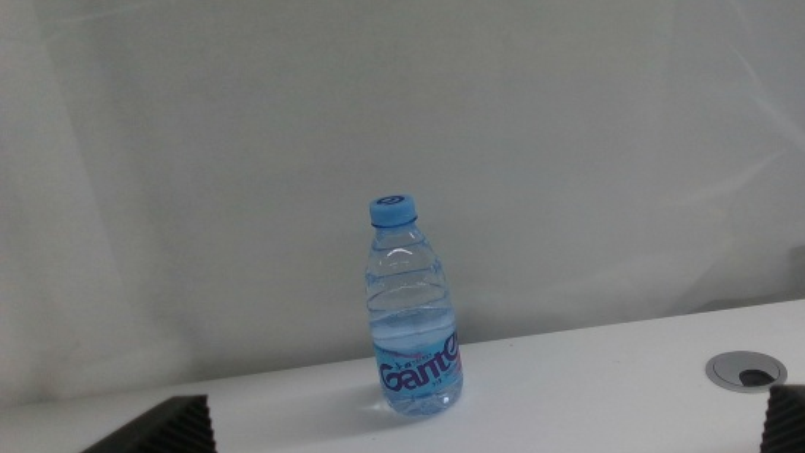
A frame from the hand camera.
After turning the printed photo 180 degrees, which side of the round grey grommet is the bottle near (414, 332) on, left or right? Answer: Right.
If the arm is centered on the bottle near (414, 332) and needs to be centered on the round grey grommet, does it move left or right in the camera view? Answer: Right.
